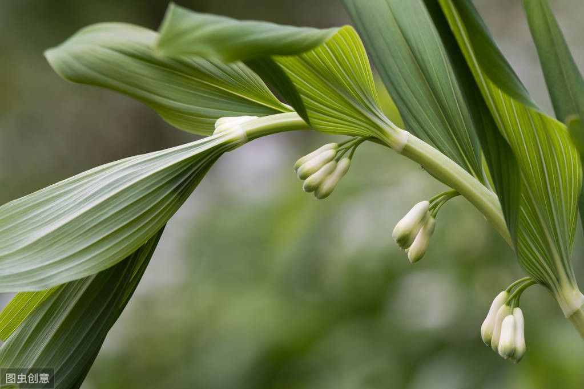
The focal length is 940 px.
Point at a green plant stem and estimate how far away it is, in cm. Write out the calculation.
Pixel: (414, 154)
Endpoints: (244, 124), (498, 198)
Span in the image = √((498 − 244)² + (198 − 124)²) = 265 px
Real span ≈ 6.6 cm
Distance = focal length × real span / span in the image = 940 × 6.6 / 265 = 23.4 cm
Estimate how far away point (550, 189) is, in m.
0.237
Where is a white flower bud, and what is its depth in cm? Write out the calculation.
Pixel: (519, 335)
Endpoints: (518, 308), (518, 361)
Span in the image = 361 − 308 = 53 px
Real span ≈ 1.3 cm
Distance = focal length × real span / span in the image = 940 × 1.3 / 53 = 23.1 cm
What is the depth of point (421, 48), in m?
0.249
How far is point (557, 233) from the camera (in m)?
0.239
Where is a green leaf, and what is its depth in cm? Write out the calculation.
Pixel: (297, 75)
Endpoints: (168, 14), (401, 131)
Span in the image = √((401 − 168)² + (131 − 14)²) = 261 px
Real span ≈ 6.3 cm
Distance = focal length × real span / span in the image = 940 × 6.3 / 261 = 22.7 cm
